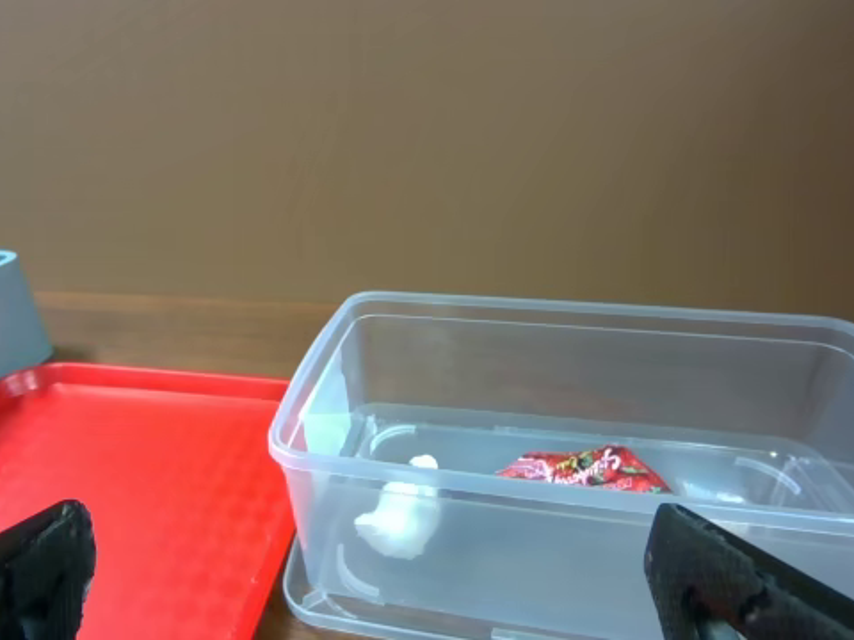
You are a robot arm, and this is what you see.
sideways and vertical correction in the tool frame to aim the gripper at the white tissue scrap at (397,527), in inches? You'd move 0.5 inches to the right and 4.8 inches down.
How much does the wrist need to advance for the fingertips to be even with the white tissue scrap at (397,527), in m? About 0.125 metres along the axis.
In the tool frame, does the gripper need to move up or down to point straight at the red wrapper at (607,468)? In the gripper's own frame, pointing straight at the red wrapper at (607,468) requires the gripper to move down.
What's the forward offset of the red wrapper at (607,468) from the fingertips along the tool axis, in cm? Something like 22.4 centimetres.
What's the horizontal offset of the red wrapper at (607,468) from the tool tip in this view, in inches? Just about 5.9 inches to the right.
